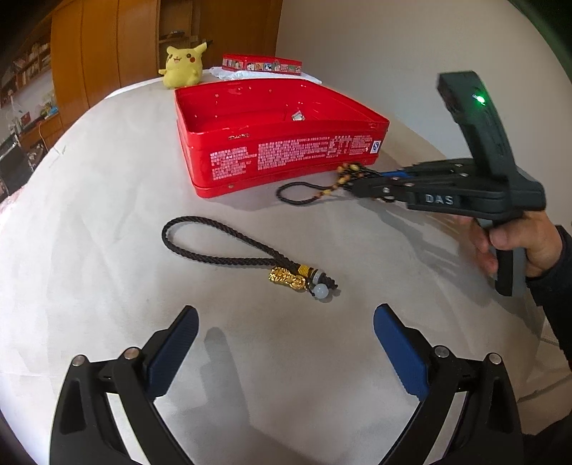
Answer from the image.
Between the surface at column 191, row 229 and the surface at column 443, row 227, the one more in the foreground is the surface at column 191, row 229.
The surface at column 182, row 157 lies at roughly 23.6 cm from the camera.
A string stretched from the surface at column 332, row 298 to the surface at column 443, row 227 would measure 18.6 cm.
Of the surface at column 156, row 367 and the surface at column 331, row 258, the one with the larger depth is the surface at column 331, row 258.
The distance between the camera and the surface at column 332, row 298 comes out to 14.9 cm.
